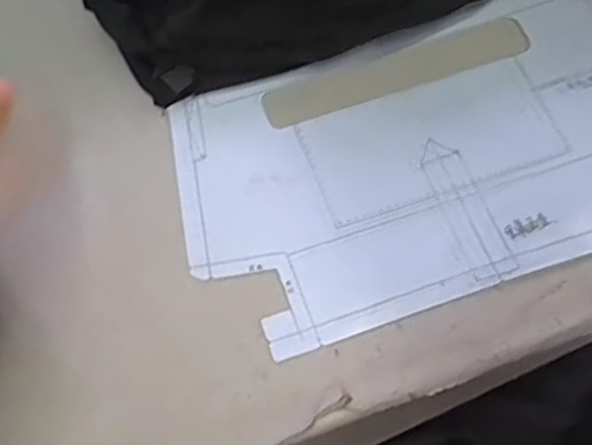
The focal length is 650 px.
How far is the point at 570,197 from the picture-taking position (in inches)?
14.83

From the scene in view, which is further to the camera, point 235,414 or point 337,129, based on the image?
point 337,129

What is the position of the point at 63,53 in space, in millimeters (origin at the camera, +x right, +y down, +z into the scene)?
(-149, -108, 398)

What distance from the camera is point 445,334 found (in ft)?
1.149

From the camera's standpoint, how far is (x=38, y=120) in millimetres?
379

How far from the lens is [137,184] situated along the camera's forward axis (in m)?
0.371

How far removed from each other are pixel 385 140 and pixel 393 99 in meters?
0.029

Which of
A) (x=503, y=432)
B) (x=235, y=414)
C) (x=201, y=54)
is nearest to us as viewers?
(x=235, y=414)

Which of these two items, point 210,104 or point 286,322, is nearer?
point 286,322

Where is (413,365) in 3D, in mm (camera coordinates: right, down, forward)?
(58, 72, 344)

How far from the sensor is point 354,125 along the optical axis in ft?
1.263

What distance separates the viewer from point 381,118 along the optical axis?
1.270 feet

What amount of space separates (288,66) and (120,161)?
115 mm

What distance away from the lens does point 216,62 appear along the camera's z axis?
369 millimetres

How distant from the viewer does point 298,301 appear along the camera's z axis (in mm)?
350

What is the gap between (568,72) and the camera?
404mm

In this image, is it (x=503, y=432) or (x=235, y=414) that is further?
(x=503, y=432)

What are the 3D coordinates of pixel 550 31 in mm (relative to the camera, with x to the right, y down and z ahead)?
(153, -117, 412)

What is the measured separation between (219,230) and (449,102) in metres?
0.155

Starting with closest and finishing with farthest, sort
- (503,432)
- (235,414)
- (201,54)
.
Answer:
(235,414) → (201,54) → (503,432)

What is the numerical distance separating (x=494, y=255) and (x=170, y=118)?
19.7 cm

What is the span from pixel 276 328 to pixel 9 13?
0.268m

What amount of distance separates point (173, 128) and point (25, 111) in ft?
0.306
